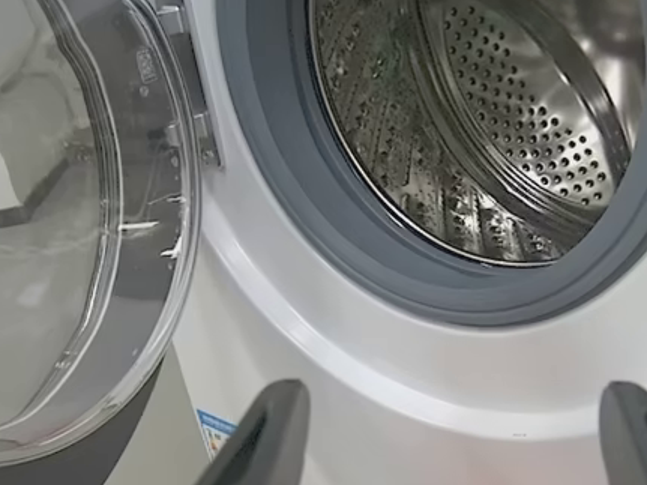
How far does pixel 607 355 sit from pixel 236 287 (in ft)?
0.964

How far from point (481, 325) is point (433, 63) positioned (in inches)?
13.48

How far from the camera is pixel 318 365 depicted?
57.5cm

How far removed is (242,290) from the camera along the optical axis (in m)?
0.585

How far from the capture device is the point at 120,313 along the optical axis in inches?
16.61

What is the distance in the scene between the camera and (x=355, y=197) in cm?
54.1

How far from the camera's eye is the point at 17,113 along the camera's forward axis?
39.1 centimetres

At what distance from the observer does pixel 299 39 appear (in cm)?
52.3

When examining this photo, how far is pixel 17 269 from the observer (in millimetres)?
394

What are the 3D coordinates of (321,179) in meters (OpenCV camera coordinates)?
(-0.001, -0.045, 0.534)

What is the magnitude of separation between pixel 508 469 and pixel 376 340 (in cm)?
13.3

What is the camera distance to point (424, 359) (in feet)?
1.715

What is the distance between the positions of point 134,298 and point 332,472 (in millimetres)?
284

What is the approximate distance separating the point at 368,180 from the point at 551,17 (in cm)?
27.5

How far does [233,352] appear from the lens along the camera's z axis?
652mm

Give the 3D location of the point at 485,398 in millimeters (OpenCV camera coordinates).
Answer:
(111, 108, 499)

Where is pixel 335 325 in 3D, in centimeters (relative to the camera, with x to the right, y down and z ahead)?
(0.9, 6.3, 56.5)
